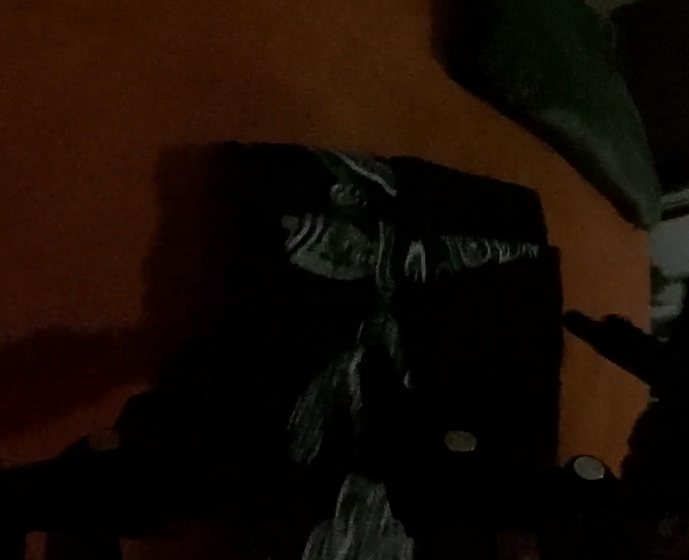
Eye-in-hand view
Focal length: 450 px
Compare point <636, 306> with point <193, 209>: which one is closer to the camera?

point <193, 209>

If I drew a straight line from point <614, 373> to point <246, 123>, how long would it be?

0.421 metres

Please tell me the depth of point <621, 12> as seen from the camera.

1.062 metres

